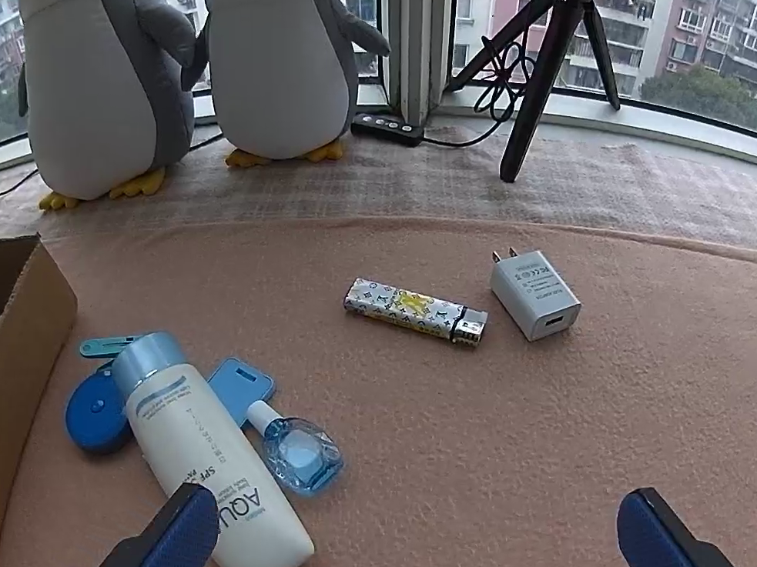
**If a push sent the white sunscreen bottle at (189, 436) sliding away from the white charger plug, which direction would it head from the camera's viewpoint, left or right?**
Left

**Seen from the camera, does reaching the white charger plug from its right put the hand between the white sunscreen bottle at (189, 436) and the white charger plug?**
No

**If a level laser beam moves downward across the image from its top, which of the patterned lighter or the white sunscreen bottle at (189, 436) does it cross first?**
The patterned lighter

